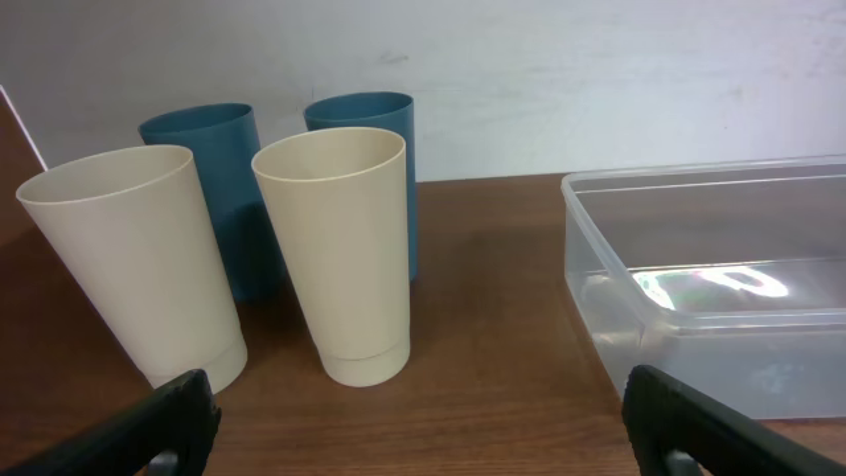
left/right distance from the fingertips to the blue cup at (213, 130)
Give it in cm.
left 16.1
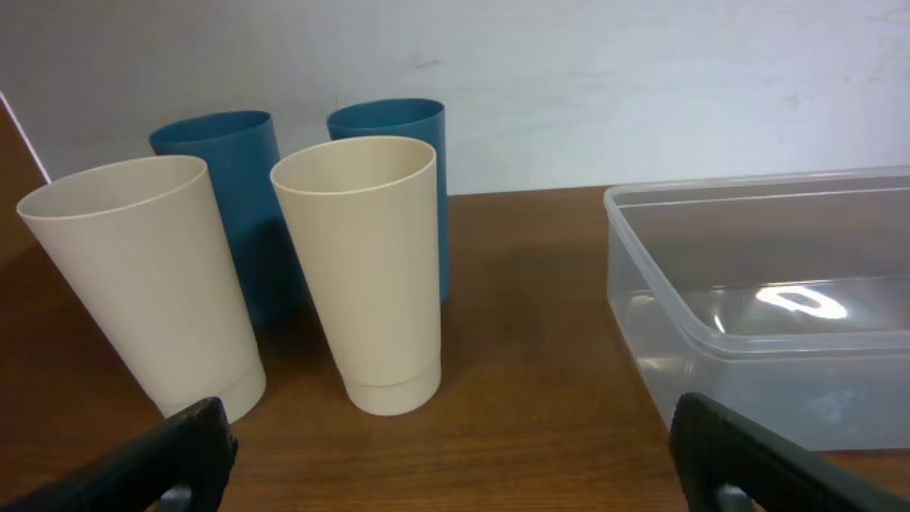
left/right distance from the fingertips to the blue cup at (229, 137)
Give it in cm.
left 16.1
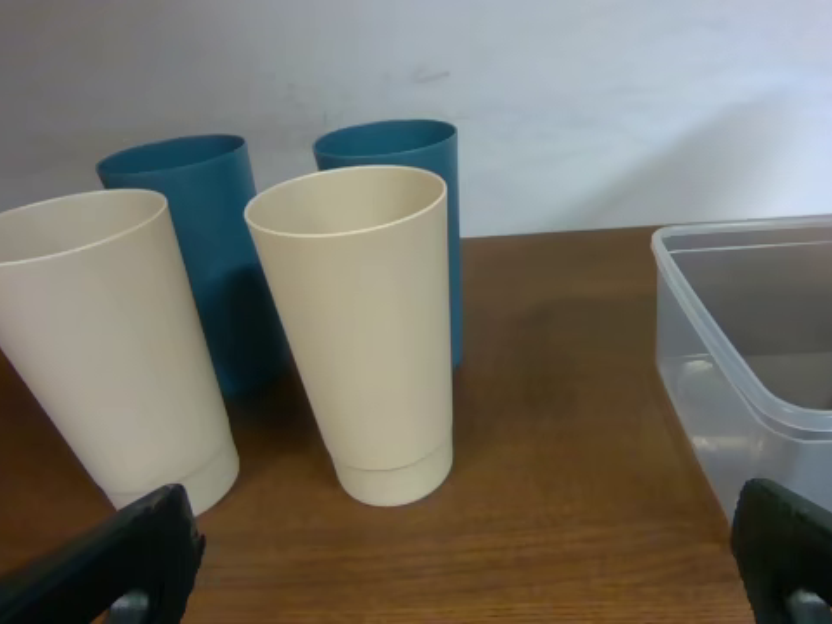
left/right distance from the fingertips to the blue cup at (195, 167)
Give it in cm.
left 16.1
